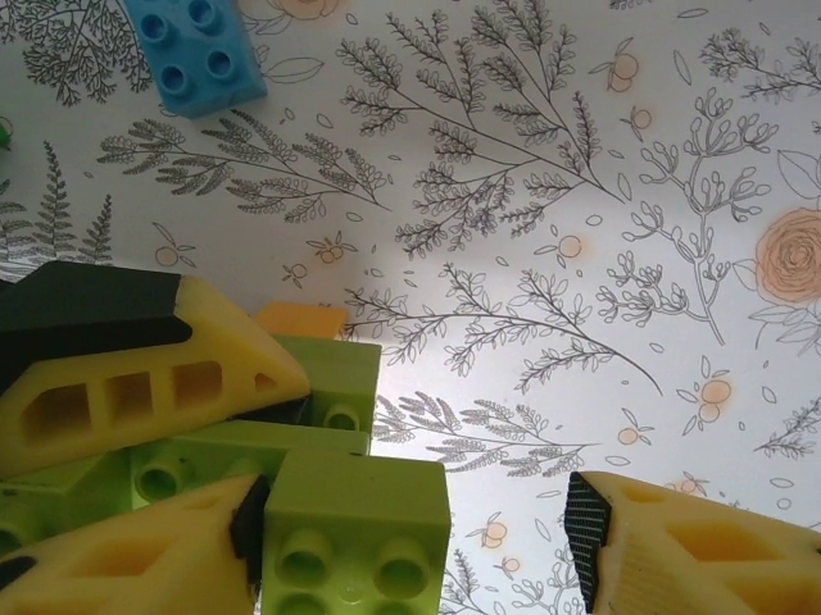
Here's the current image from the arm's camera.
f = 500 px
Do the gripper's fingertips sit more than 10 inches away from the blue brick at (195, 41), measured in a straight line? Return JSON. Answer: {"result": false}
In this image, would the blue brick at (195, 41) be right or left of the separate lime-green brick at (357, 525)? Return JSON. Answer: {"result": "left"}
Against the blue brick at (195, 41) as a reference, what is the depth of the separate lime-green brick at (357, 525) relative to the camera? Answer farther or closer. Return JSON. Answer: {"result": "closer"}
